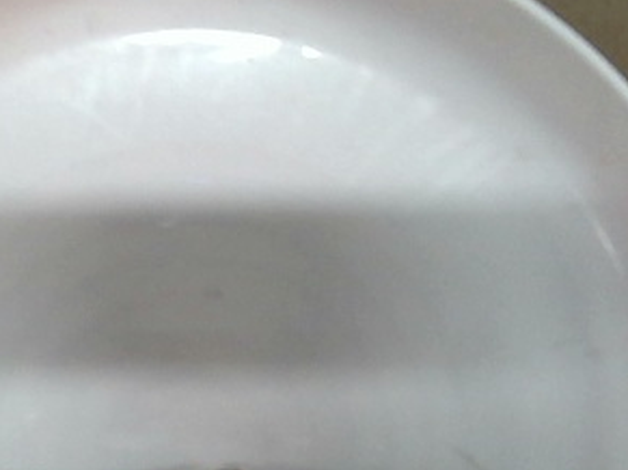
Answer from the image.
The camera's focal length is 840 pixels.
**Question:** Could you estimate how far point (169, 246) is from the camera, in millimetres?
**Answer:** Roughly 144 mm from the viewpoint.

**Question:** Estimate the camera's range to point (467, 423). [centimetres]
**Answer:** The camera is 15 cm from point (467, 423).

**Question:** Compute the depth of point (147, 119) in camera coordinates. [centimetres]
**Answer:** Roughly 14 cm from the viewpoint.

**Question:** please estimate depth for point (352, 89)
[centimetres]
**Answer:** The camera is 14 cm from point (352, 89).

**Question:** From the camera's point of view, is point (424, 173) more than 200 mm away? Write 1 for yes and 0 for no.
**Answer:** 0

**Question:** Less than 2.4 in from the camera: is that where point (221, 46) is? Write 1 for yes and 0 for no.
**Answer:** 0

